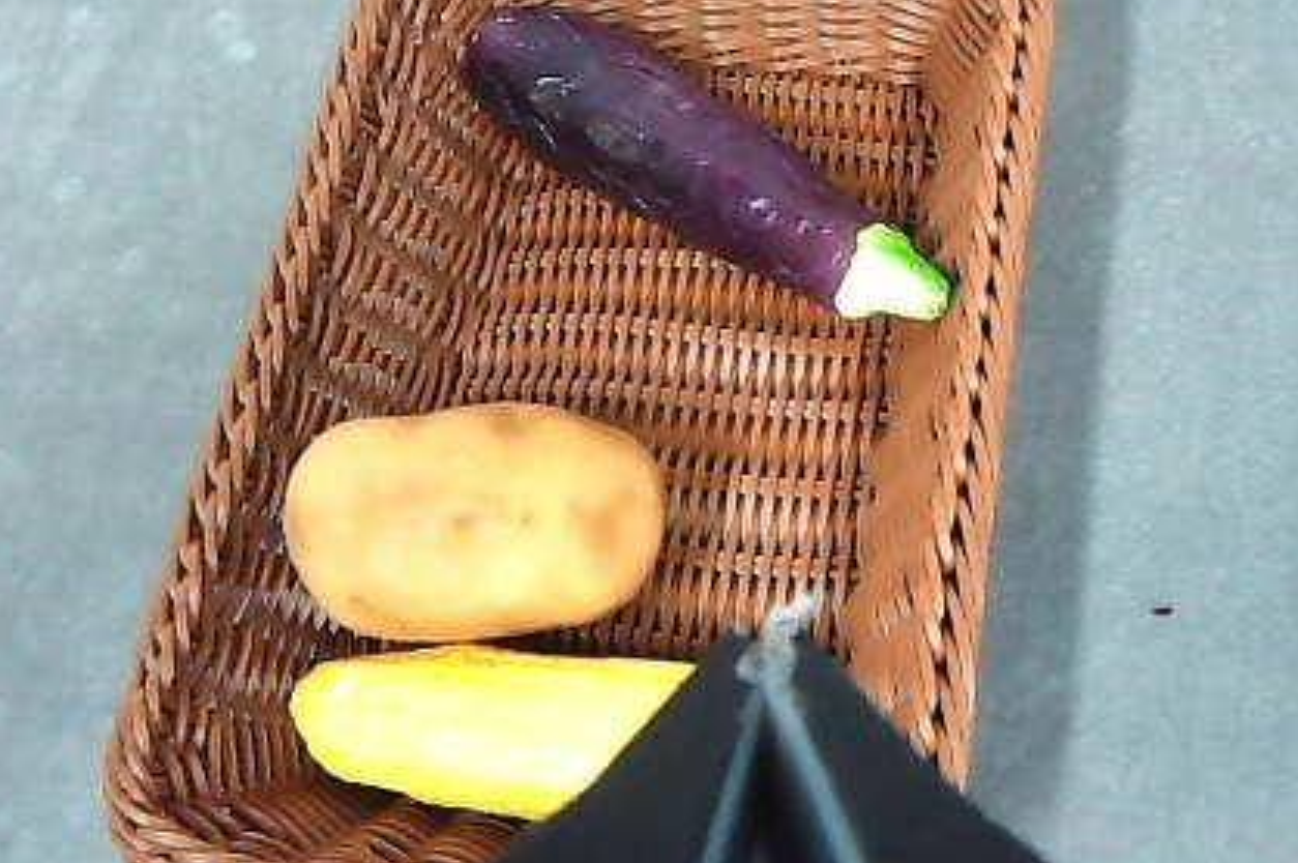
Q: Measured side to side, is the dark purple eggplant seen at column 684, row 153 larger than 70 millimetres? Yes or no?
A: No
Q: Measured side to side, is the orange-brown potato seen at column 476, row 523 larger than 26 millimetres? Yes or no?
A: Yes
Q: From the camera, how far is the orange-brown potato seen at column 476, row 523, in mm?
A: 321 millimetres
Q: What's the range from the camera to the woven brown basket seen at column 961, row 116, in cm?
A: 38.0 centimetres
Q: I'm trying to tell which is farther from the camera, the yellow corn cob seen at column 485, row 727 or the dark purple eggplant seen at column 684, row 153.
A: The dark purple eggplant
